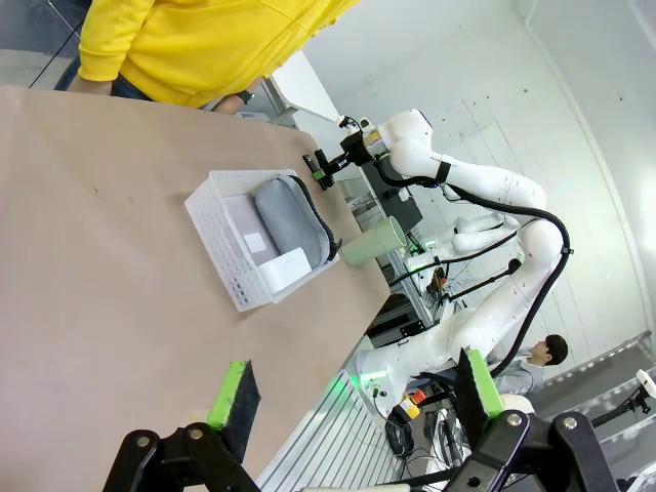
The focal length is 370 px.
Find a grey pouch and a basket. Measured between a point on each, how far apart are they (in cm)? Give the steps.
Grey pouch: at (294, 224), depth ≈ 70.1 cm
Basket: at (221, 209), depth ≈ 51.0 cm
Difference across the image ≈ 8.8 cm
Depth difference = 70.1 - 51.0 = 19.1 cm
Straight-line distance = √(difference across the image² + depth difference²) = √(8.8² + 19.1²) = 21.0 cm
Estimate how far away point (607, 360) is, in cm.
246.2
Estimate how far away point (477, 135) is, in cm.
264.7
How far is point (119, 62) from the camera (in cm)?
50.3
